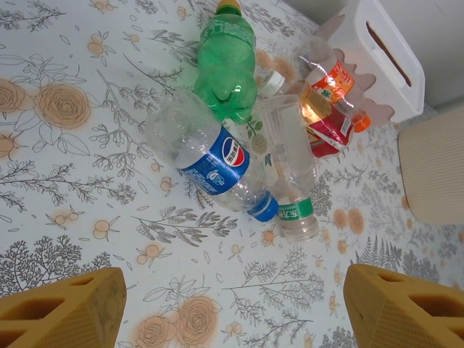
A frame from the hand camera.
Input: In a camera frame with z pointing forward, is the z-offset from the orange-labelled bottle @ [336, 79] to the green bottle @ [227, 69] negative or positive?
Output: Negative.
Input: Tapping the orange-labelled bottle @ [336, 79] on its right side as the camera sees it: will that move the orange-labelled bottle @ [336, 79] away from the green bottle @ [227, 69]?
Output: No.
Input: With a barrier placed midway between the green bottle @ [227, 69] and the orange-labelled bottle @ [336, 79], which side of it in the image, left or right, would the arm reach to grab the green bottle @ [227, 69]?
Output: Left.
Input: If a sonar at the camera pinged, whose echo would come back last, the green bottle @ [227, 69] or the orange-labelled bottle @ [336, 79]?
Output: The orange-labelled bottle.
